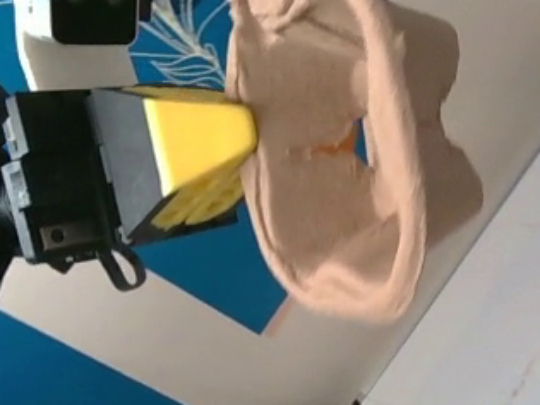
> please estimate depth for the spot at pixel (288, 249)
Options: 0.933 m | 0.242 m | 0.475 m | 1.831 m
0.242 m
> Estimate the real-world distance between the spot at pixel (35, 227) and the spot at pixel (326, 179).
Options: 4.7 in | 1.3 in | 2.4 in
4.7 in
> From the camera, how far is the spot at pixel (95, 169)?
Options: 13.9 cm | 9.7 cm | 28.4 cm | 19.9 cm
28.4 cm
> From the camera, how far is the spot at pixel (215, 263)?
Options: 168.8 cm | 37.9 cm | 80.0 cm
80.0 cm
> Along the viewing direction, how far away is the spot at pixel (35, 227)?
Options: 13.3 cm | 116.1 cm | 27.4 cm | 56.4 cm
27.4 cm
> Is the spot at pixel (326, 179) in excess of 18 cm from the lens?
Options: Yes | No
Yes
